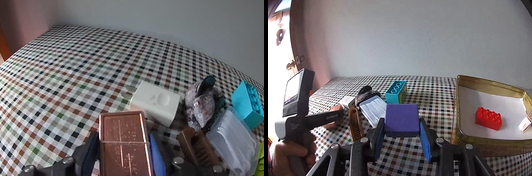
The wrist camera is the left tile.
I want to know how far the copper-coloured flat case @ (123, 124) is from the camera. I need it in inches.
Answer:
Looks like 4.6 in.
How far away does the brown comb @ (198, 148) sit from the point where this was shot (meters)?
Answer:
It's 0.105 m away.
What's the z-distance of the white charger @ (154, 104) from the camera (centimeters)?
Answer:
About 12.6 cm from the camera.
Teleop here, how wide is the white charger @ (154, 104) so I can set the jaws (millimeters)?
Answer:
45 mm
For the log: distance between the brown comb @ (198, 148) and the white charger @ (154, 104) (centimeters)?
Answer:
Roughly 6.1 cm.
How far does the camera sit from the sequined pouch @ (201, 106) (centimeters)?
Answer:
11.5 cm or so.
